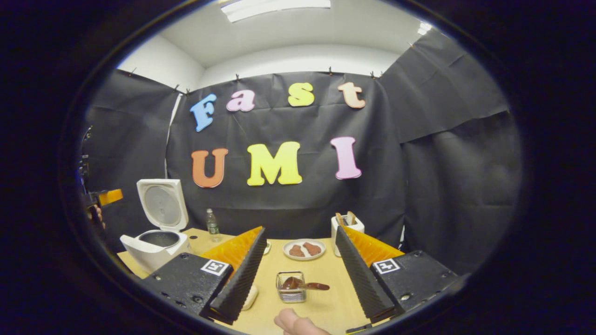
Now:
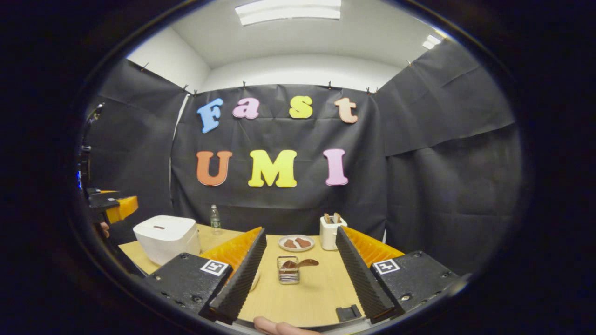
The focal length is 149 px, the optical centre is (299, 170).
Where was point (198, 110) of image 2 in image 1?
[191, 109]
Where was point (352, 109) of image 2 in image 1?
[357, 93]
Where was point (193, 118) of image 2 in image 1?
[186, 118]
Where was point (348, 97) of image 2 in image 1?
[352, 81]
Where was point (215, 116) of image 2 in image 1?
[209, 112]
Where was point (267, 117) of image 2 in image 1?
[264, 108]
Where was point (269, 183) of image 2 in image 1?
[270, 181]
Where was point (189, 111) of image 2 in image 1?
[182, 111]
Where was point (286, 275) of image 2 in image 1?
[288, 293]
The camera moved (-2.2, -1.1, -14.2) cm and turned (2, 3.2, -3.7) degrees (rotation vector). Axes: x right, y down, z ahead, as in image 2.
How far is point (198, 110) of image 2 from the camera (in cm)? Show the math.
Match in image 1: (191, 109)
Lens distortion: too large to triangulate
Depth ≈ 111.4 cm
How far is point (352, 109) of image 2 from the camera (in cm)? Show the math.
Match in image 1: (357, 93)
Lens distortion: too large to triangulate
Depth ≈ 122.0 cm
